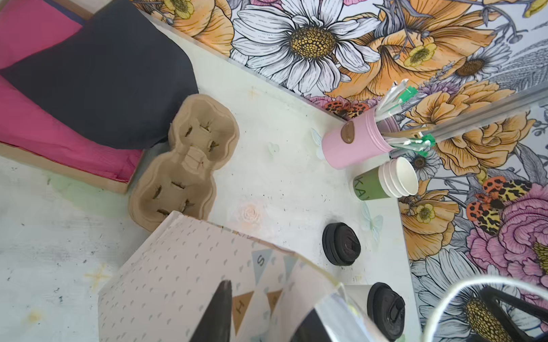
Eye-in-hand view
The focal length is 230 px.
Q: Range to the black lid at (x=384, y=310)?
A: 41.6 centimetres from the camera.
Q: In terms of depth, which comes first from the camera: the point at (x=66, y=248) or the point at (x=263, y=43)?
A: That would be the point at (x=66, y=248).
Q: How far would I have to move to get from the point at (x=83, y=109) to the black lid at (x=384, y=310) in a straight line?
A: About 55.3 centimetres apart.
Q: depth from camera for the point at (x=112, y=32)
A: The camera is 31.9 centimetres from the point at (x=112, y=32).
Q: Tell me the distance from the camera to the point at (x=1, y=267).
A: Close to 23.8 centimetres.
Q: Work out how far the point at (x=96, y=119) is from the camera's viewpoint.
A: The point at (x=96, y=119) sits about 28.9 centimetres away.
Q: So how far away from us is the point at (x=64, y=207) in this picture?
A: The camera is 28.1 centimetres from the point at (x=64, y=207).
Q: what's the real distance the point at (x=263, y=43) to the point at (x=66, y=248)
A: Around 49.7 centimetres, point to point.
